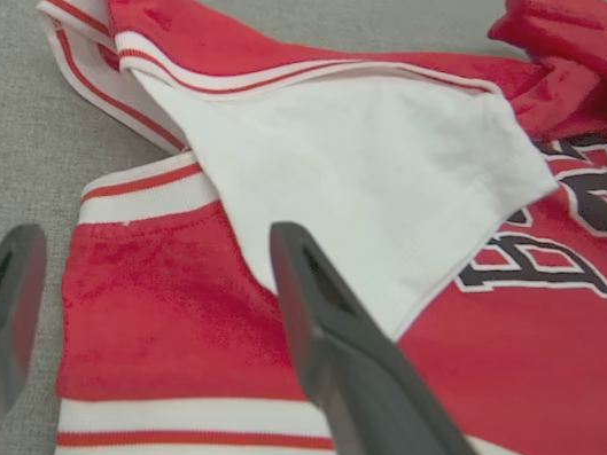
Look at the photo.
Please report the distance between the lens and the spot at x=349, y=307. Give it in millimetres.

About 87 millimetres

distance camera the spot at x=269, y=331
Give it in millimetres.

About 174 millimetres

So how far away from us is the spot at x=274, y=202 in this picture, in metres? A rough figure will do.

About 0.19 metres

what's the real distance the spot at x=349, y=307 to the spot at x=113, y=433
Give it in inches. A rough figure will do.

About 3 inches

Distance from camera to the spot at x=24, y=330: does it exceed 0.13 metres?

No

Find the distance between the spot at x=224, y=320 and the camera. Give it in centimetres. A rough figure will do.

About 17 centimetres

